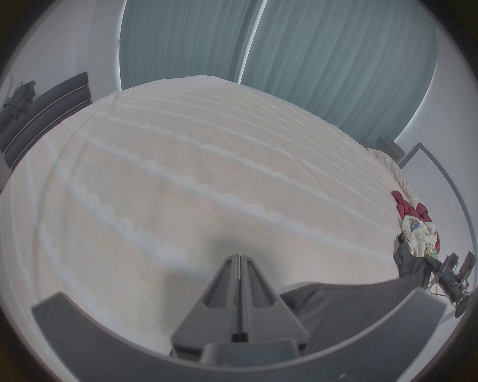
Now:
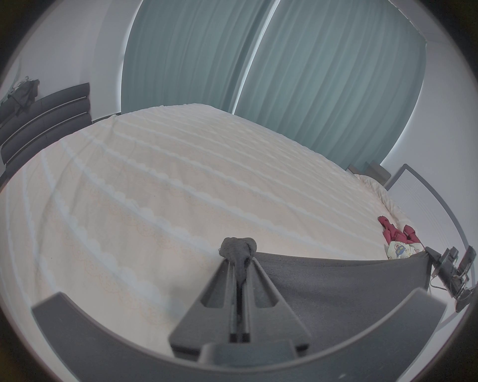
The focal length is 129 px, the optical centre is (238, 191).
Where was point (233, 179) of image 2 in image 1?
[242, 134]
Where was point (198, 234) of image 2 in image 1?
[205, 181]
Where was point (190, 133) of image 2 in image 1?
[194, 98]
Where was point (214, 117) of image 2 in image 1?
[219, 85]
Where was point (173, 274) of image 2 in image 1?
[176, 222]
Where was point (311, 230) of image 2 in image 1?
[327, 188]
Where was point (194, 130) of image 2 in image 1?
[198, 96]
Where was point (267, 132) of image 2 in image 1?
[276, 100]
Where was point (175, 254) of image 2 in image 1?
[179, 201]
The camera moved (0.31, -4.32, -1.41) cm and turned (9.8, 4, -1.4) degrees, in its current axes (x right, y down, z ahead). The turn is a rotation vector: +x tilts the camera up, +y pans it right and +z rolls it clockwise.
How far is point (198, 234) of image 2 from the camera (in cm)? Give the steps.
Same point in image 1: (205, 181)
Lens distortion: small
Without the rotation = (205, 181) rotated by (-9.8, -4, 1.4) degrees = (195, 202)
Parallax in y = 202 - 234 = -32 px
Pixels from centre = 202 - 191 = 11 px
Depth = (focal length * move down - pixels from centre * move ahead) / parallax = (129 * (-4.32) - 11 * (-1.41)) / (-32) = (-557.28 - (-15.51)) / (-32) = -541.77 / (-32) = 16.9 cm
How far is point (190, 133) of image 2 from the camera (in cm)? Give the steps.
Same point in image 1: (194, 98)
Lens distortion: too large to triangulate
Estimated depth: about 38.5 cm
